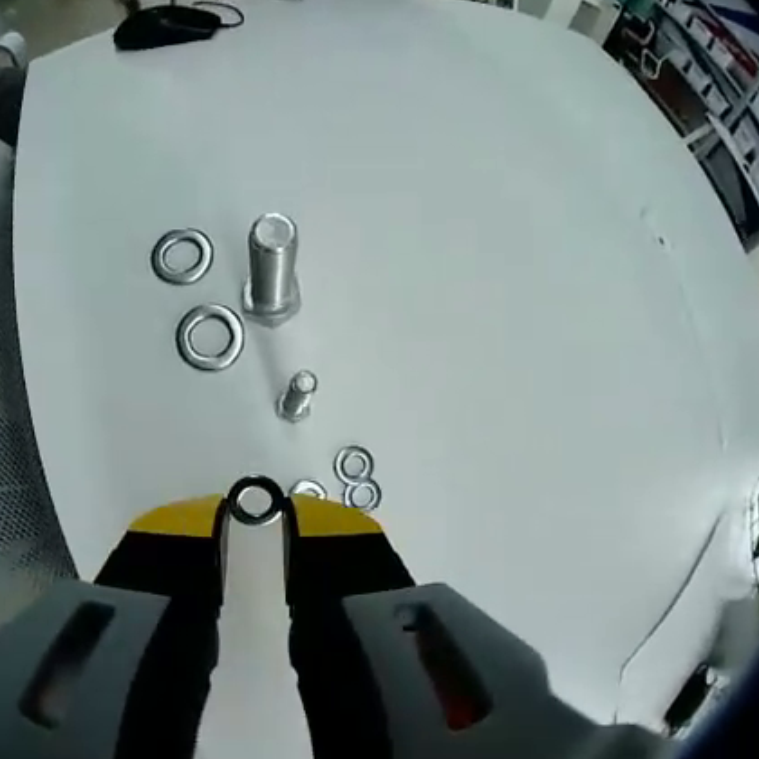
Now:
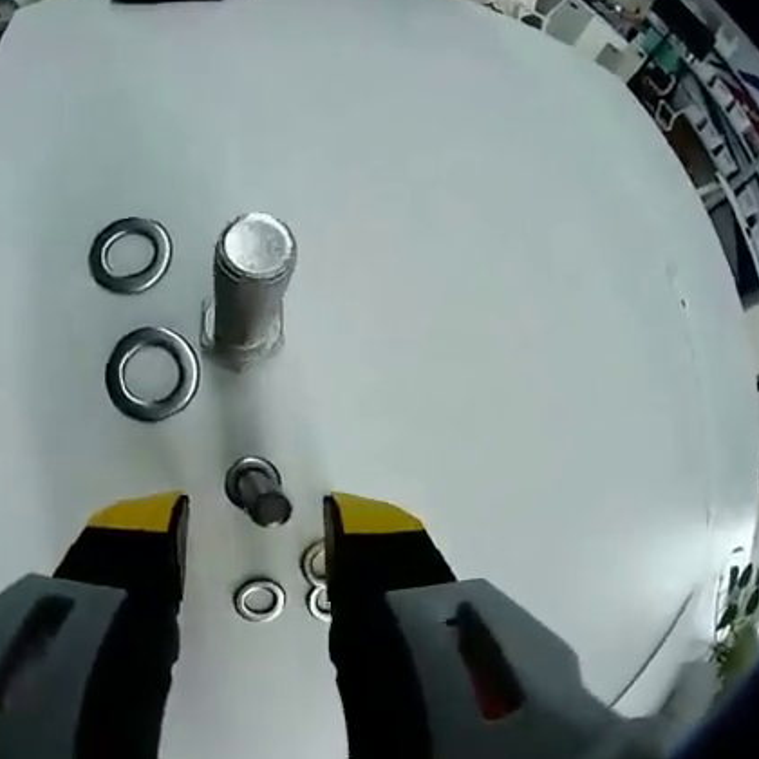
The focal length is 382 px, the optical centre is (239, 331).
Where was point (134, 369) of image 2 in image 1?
[197, 335]
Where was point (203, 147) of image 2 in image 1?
[223, 168]
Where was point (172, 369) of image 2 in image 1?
[225, 332]
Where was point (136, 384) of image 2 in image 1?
[199, 345]
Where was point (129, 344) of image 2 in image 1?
[190, 318]
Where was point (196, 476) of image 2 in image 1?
[250, 407]
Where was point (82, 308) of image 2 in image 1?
[149, 297]
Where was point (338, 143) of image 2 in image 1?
[327, 150]
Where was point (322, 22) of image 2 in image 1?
[302, 43]
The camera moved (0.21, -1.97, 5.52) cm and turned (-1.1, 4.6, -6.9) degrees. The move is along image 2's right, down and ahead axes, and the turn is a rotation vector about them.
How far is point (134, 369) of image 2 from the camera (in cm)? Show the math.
Same point in image 1: (197, 335)
Lens distortion: small
Without the rotation = (197, 335) rotated by (1.1, -4.6, 6.9) degrees = (166, 321)
Shift in y = 321 - 369 = -48 px
Pixels from centre = 321 - 331 = -10 px
Depth = (focal length * move down - pixels from centre * move ahead) / shift = (382 * (-1.97) - (-10) * 5.52) / (-48) = (-752.54 - (-55.2)) / (-48) = -697.34 / (-48) = 14.5 cm
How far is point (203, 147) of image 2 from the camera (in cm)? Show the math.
Same point in image 1: (223, 168)
Lens distortion: too large to triangulate
Estimated depth: about 18.1 cm
